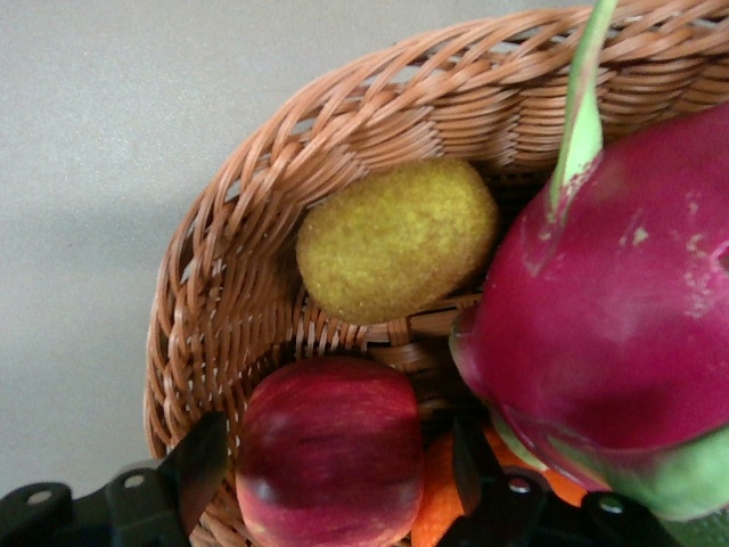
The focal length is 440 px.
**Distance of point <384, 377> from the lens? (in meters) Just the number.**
0.156

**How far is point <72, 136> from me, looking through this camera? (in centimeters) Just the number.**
19.3

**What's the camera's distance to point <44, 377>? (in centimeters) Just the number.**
22.9

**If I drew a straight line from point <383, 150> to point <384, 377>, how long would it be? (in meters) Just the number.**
0.077

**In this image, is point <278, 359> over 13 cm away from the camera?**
Yes.

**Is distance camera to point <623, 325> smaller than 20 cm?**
Yes.

